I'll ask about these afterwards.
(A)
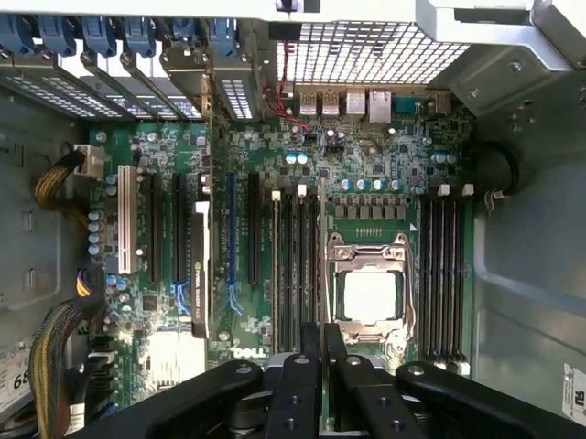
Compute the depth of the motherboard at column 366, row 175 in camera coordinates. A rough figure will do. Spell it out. three hundred two millimetres
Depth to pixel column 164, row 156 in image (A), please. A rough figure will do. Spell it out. two hundred ninety-six millimetres
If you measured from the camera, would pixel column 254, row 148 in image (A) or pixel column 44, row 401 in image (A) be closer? pixel column 44, row 401 in image (A)
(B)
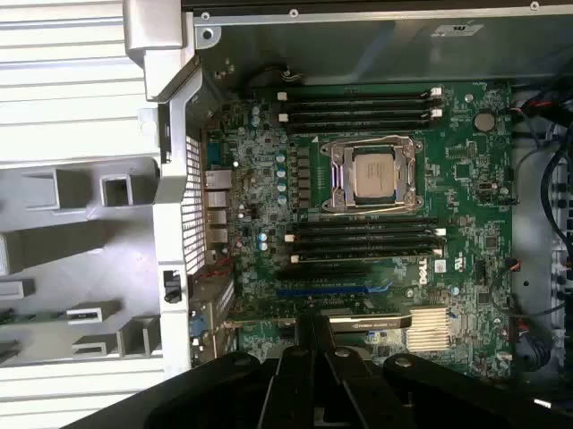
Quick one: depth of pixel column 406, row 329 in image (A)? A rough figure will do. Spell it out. three hundred three millimetres
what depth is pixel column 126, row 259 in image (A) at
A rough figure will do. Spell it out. two hundred eighty-two millimetres
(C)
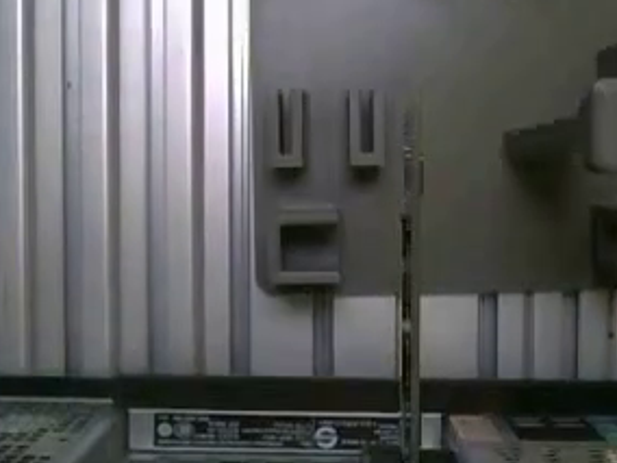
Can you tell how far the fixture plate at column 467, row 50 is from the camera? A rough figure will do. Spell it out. three hundred ninety-three millimetres
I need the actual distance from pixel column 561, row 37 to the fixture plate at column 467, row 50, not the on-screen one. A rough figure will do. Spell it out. forty-four millimetres
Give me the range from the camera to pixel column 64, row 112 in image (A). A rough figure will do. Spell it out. two hundred sixty-seven millimetres
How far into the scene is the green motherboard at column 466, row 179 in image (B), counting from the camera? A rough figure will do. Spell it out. three hundred fifty millimetres
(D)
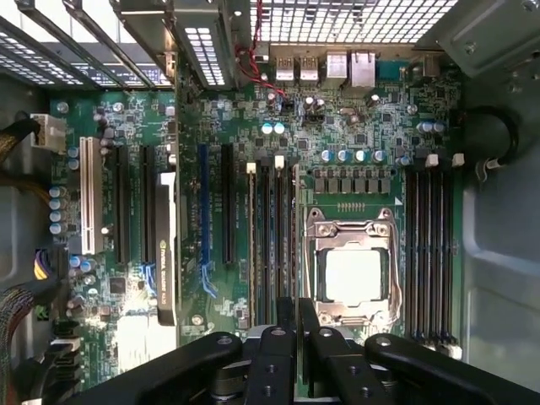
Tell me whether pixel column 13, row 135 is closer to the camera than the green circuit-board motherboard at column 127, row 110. yes
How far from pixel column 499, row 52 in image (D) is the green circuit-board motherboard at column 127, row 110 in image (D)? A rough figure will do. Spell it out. two hundred forty-seven millimetres
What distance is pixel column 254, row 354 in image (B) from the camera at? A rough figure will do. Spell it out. three hundred sixty-five millimetres
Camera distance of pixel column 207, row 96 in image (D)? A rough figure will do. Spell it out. two hundred fifty-six millimetres
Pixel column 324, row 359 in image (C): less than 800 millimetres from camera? yes
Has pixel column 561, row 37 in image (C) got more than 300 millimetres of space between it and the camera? yes
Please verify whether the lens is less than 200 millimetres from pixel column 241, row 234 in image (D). no
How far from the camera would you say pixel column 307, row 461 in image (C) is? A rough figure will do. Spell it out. three hundred seventy-six millimetres
